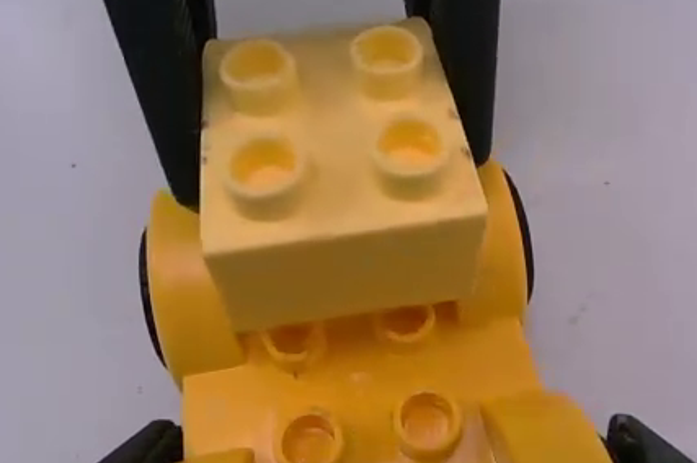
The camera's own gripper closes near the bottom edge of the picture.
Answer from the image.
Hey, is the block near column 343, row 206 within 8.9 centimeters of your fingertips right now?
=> yes
